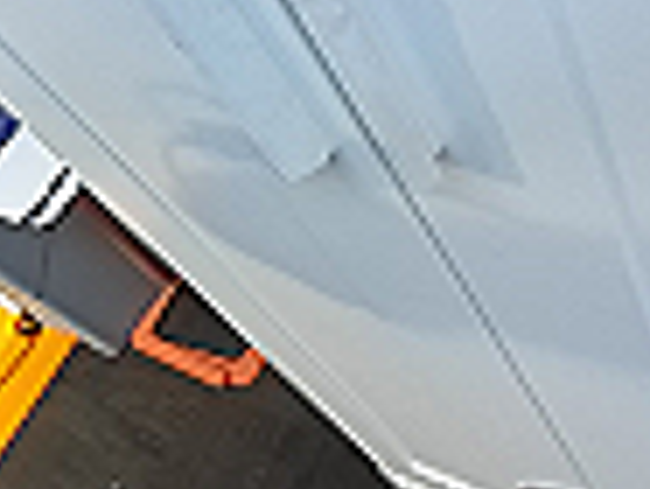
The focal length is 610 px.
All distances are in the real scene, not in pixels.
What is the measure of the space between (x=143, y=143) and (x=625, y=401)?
1.286ft

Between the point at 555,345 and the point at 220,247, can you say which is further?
the point at 220,247

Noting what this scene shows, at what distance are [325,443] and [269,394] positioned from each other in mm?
191

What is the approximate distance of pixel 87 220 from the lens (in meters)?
1.531

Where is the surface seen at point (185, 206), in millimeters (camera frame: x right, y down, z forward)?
(-126, -35, 536)

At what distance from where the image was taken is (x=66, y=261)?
152.0cm

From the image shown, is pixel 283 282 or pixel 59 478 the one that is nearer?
pixel 283 282

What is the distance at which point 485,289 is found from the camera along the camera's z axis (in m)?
0.412

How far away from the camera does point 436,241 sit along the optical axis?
388 millimetres

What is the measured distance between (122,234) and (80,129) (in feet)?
3.834

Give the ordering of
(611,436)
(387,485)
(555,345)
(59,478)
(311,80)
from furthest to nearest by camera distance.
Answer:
(59,478) → (387,485) → (611,436) → (555,345) → (311,80)

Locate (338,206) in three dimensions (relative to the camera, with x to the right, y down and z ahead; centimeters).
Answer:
(0.8, -2.5, 40.5)

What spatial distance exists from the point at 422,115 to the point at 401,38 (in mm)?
45

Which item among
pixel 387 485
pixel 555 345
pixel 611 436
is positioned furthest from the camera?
pixel 387 485

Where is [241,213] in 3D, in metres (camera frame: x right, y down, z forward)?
(-0.068, -0.026, 0.489)

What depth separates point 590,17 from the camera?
21.8 centimetres

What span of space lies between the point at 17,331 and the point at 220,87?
200.6 cm

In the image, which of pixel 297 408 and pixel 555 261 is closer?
pixel 555 261

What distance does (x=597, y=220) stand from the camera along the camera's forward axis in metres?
0.307

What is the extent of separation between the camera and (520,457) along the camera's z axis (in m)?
0.685

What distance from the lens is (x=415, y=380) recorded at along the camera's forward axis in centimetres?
63.8

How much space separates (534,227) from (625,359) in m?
0.130

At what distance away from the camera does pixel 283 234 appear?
0.486 m
